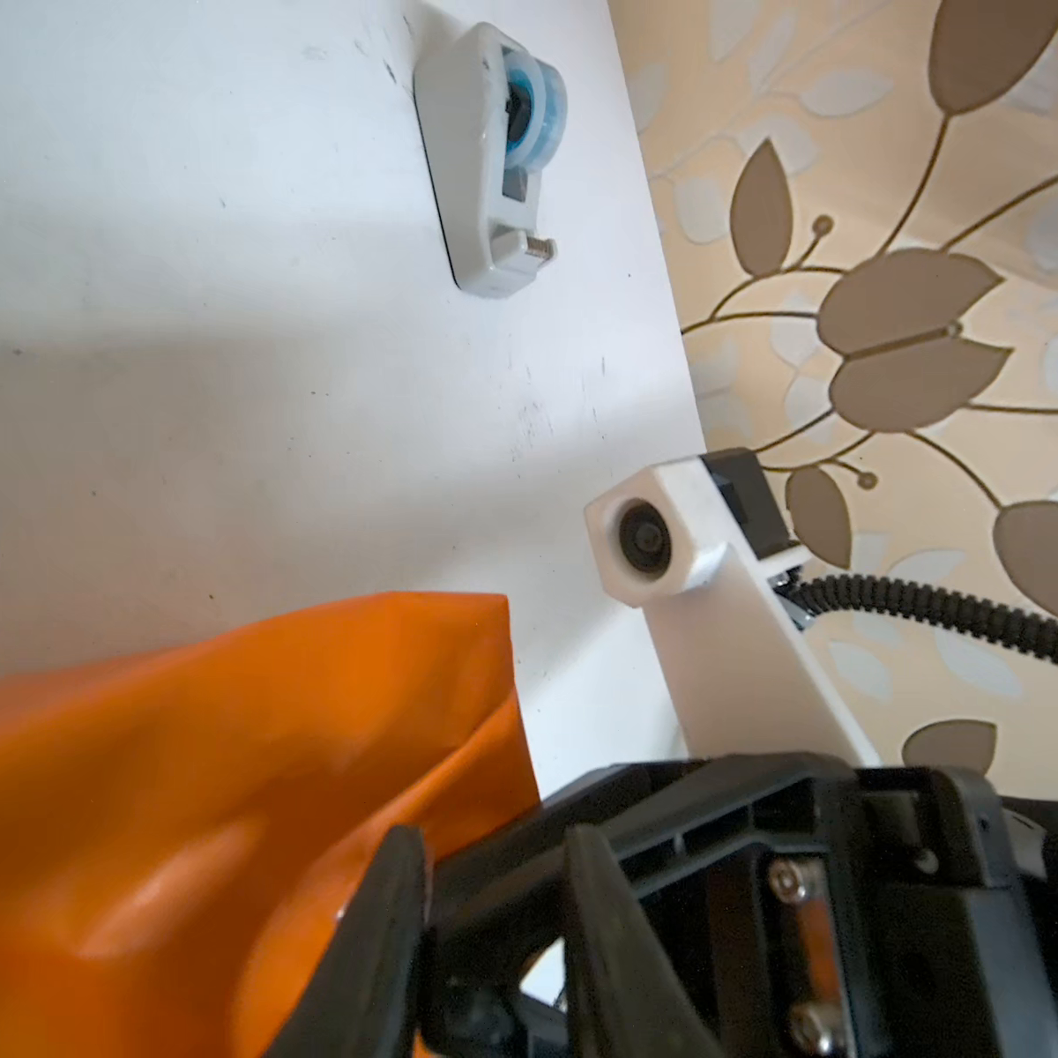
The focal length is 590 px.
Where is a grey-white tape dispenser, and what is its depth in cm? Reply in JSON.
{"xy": [499, 155], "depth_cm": 30.9}
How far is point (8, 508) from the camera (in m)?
0.17
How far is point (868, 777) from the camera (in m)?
0.12
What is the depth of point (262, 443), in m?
0.24
